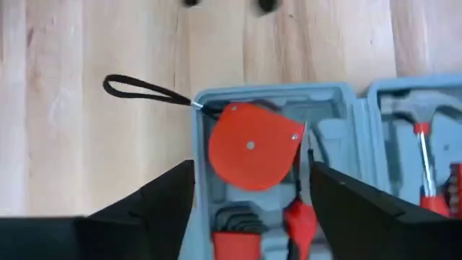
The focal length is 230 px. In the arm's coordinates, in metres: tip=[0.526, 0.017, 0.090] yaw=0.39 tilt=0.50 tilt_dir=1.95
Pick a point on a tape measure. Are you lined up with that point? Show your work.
Tape measure: at (253, 146)
Where the gripper would land: (247, 171)
Offset right in the image ≈ 0.004 m
Offset up in the image ≈ 0.017 m
Image right, in the arm's axes = (cos(yaw), sin(yaw)) = (cos(0.39), sin(0.39)) = (0.925, 0.380)
Image up, in the arm's axes = (-sin(yaw), cos(yaw)) = (-0.380, 0.925)
Move = offset right * image right + offset up * image up = 0.004 * (0.925, 0.380) + 0.017 * (-0.380, 0.925) = (-0.003, 0.017) m
New position = tip + move = (0.526, 0.017) + (-0.003, 0.017) = (0.523, 0.034) m
Length of the move = sqrt((-0.003)^2 + 0.017^2) = 0.017 m
Lined up (within 0.02 m)? 0.017 < 0.02, so yes
